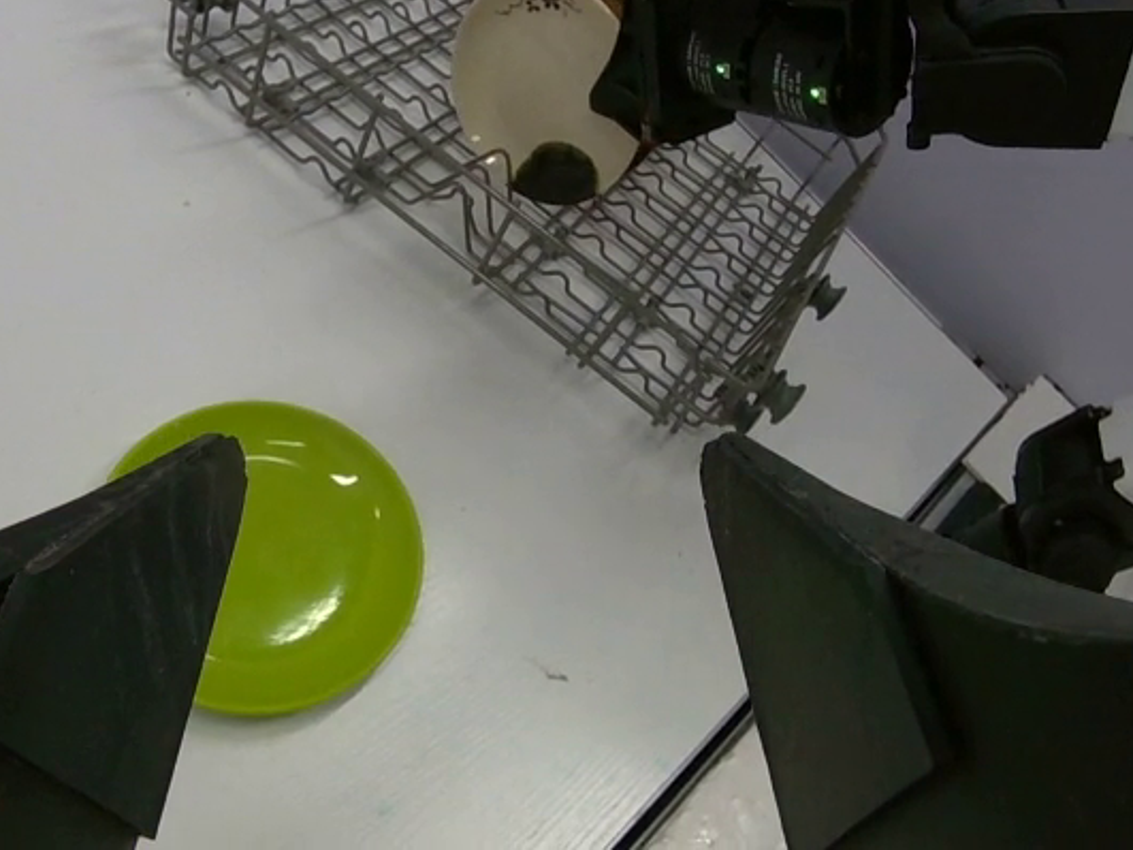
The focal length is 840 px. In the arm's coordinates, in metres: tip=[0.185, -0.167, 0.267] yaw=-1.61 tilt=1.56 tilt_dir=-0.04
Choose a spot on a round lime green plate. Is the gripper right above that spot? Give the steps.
Round lime green plate: pixel (325, 571)
Spot straight below the gripper: (253, 761)
Offset right in the picture ~ 0.018 m
Offset up in the picture ~ 0.085 m
Picture right, in the arm's axes = (cos(yaw), sin(yaw)) = (cos(-1.61), sin(-1.61)) = (-0.039, -0.999)
Picture up, in the arm's axes = (-sin(yaw), cos(yaw)) = (0.999, -0.039)
Move = offset right * picture right + offset up * picture up = 0.018 * (-0.039, -0.999) + 0.085 * (0.999, -0.039) = (0.084, -0.021) m
Goal = tip + move = (0.185, -0.167) + (0.084, -0.021) = (0.269, -0.188) m
Distance to move = sqrt(0.084**2 + (-0.021)**2) = 0.087 m
Lined up (within 0.02 m)? 0.087 >= 0.02, so no
